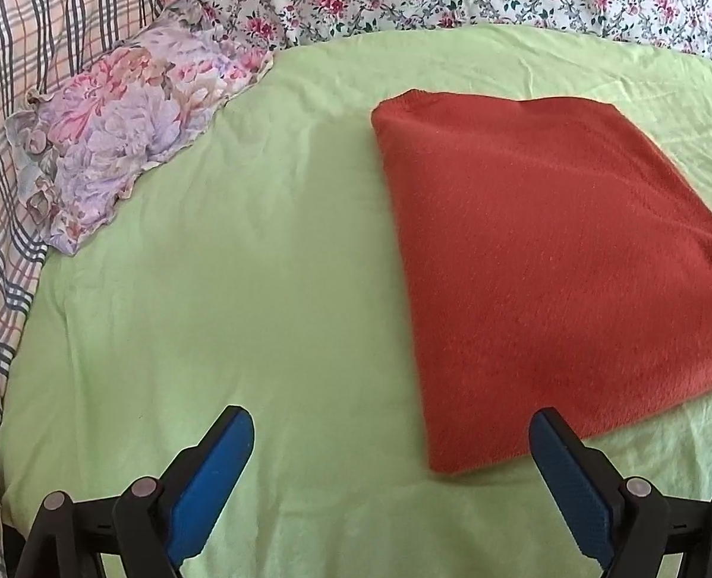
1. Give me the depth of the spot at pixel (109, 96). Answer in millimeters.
375 millimeters
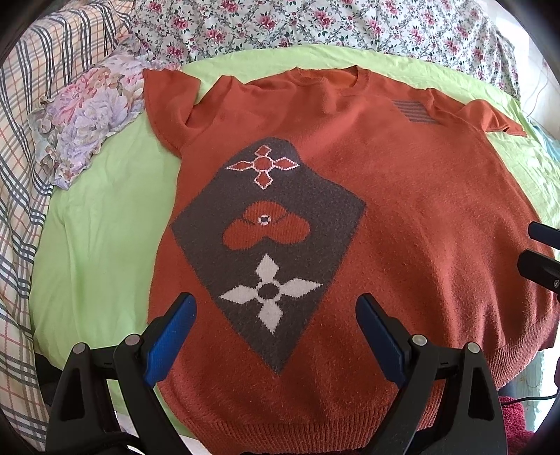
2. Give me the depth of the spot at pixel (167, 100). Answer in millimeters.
350 millimeters
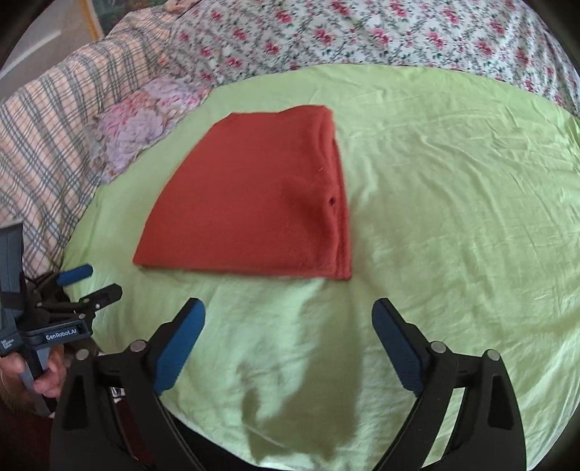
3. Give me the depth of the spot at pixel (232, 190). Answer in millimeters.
231 millimeters
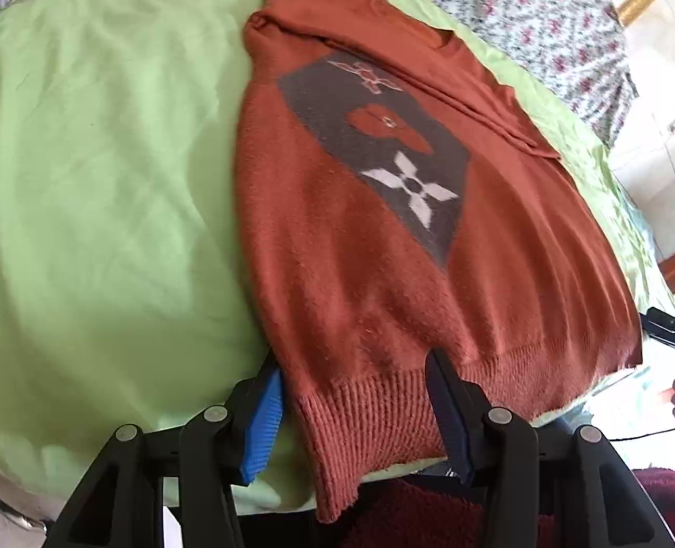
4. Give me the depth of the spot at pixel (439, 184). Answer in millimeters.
211 millimeters
